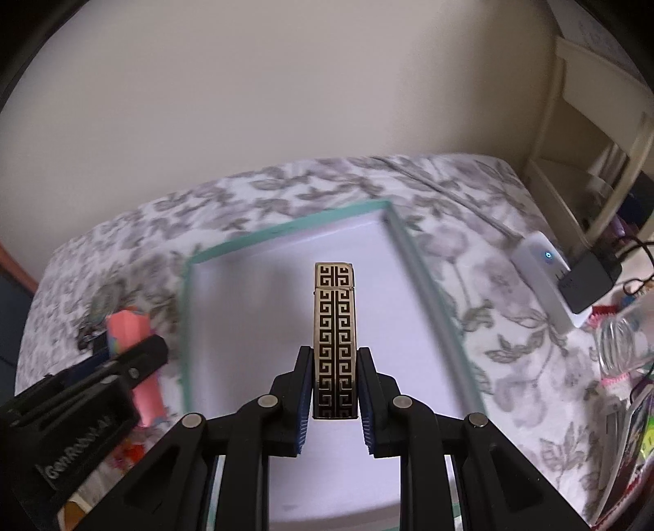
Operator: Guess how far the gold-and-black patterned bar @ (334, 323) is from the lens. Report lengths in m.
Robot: 0.118 metres
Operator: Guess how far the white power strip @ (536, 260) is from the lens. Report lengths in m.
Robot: 0.196 metres
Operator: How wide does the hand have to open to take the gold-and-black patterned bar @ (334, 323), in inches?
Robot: 0.8 inches
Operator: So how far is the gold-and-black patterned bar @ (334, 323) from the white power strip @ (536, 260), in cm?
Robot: 22.9 centimetres
